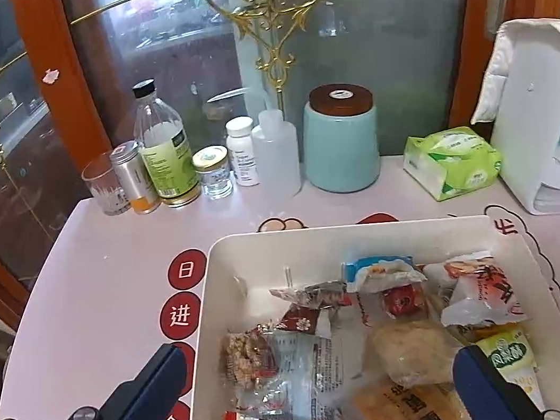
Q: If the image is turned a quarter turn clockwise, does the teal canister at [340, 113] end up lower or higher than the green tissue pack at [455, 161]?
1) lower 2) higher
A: 2) higher
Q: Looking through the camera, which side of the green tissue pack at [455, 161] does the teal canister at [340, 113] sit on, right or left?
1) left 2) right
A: 1) left
